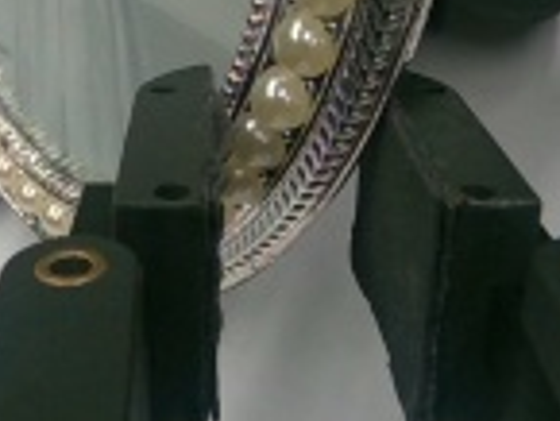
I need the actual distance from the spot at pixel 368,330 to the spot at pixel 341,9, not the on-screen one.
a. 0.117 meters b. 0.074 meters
b
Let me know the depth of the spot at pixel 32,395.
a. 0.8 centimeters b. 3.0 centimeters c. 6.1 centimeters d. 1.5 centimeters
c
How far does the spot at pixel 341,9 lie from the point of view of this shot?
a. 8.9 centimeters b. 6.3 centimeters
a
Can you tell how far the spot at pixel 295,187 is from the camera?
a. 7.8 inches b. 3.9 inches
b
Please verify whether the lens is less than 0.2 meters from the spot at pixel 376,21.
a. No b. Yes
b
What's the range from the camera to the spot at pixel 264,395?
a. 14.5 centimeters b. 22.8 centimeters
a
